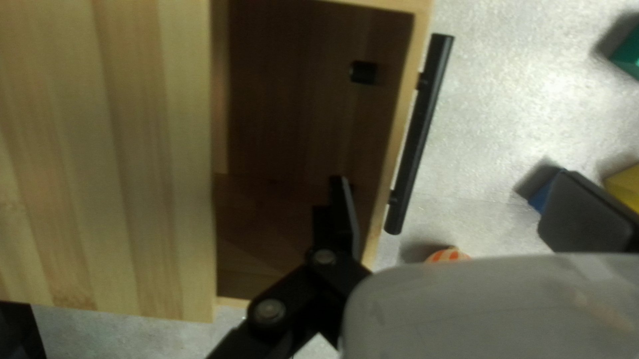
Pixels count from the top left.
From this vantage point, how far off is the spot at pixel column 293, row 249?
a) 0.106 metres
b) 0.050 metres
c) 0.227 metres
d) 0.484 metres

c

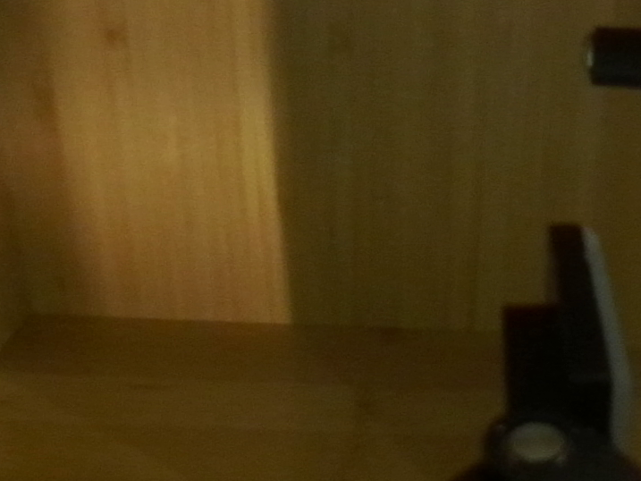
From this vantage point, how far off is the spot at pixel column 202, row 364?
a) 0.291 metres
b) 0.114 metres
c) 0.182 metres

a

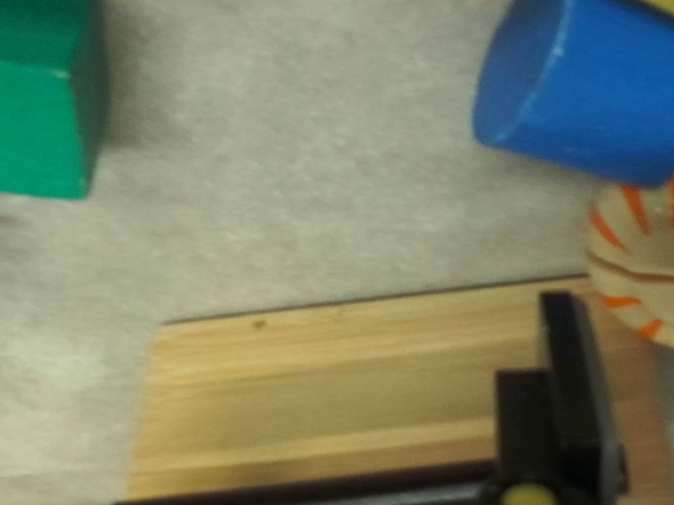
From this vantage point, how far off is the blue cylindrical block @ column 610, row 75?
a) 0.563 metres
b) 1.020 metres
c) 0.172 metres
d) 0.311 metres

c

